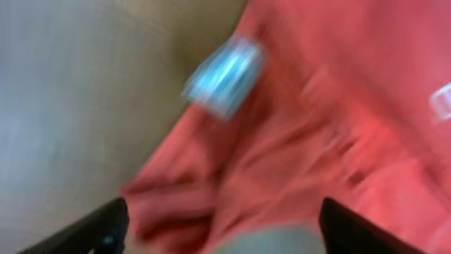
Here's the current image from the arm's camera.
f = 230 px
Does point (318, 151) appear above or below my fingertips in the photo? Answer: Above
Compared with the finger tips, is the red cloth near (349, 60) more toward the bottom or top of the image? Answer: Top
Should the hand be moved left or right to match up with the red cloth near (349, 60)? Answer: Right
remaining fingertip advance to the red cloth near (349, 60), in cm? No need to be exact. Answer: 8 cm
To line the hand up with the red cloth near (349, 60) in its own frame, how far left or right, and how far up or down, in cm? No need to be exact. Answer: Right 8 cm, up 5 cm
